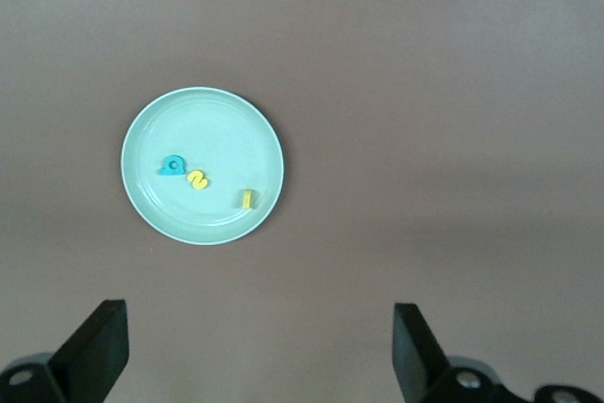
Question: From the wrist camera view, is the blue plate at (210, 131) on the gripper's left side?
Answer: yes

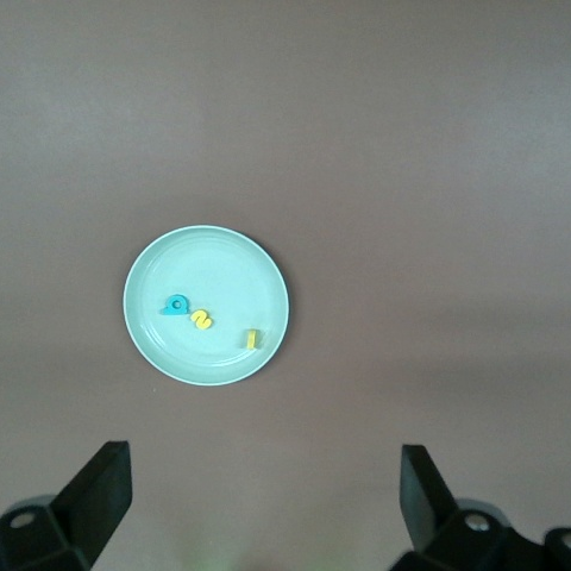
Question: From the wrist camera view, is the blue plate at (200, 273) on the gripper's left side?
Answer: yes

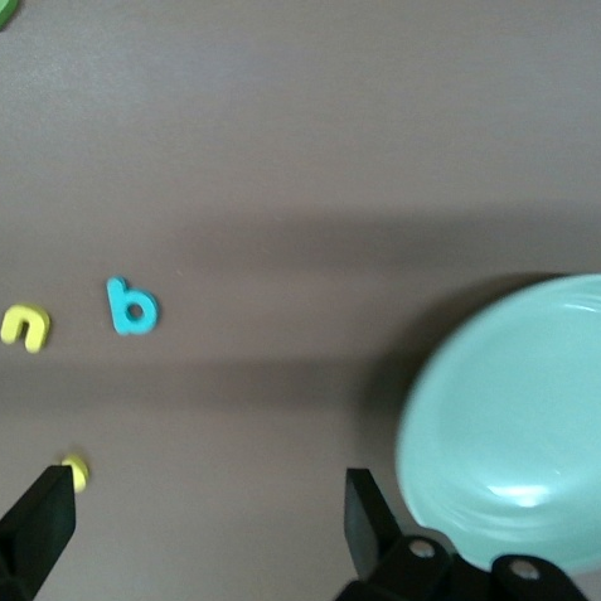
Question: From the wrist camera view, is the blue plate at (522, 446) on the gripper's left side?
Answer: no

